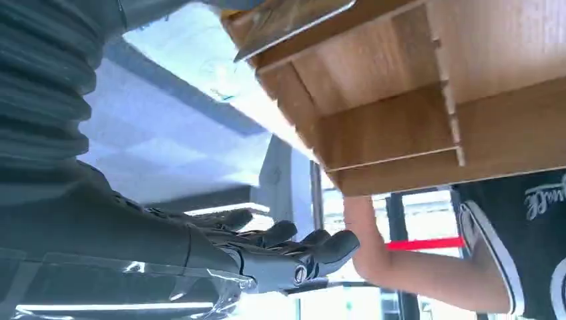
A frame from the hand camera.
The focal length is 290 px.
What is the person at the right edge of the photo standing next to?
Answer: A wooden unit with compartments
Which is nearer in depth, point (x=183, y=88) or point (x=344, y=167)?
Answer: Point (x=344, y=167) sits closer.
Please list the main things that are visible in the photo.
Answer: Black robotic hand, wooden compartments, person in dark shirt, windows
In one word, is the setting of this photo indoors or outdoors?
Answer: Indoors
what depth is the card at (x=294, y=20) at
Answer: The depth is 11.4 centimetres.
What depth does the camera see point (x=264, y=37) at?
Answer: Close to 12.0 centimetres.
